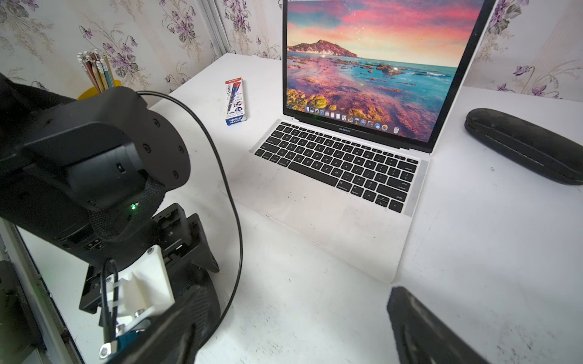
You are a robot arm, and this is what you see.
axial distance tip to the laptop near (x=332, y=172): 26 cm
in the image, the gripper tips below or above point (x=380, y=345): above
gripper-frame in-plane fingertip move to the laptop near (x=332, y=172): right: 6 cm, then down: 6 cm
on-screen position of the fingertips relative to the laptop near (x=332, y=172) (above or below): below
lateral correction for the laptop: right
